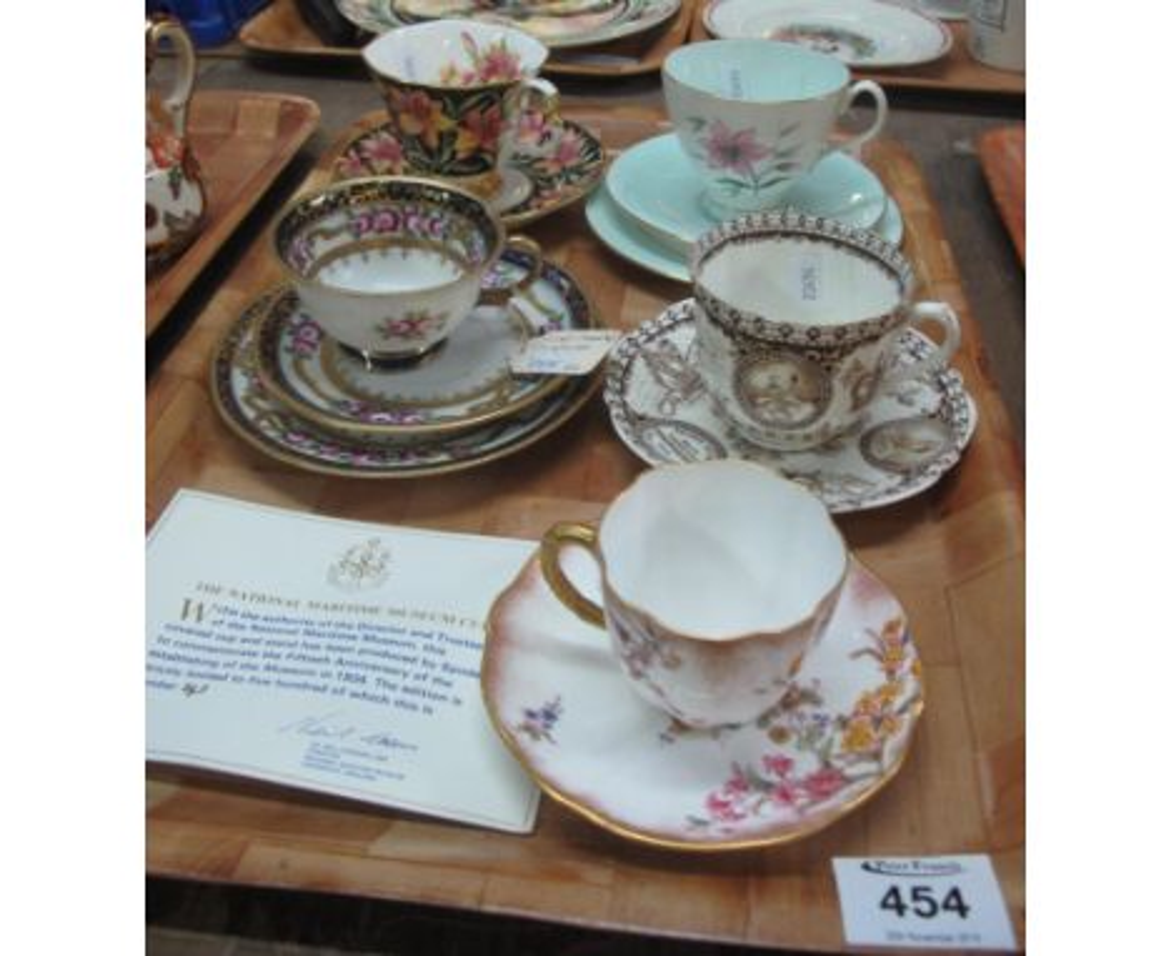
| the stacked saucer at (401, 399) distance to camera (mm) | 613 |
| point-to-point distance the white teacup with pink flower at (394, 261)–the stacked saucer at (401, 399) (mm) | 78 |
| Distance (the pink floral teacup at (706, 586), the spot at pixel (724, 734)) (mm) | 63 |
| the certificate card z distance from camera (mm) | 536 |
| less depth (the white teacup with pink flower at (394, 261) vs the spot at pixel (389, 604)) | spot at pixel (389, 604) |
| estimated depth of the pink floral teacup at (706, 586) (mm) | 540 |
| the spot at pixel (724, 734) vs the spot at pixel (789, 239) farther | spot at pixel (789, 239) |
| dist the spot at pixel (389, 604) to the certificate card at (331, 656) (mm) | 28 |
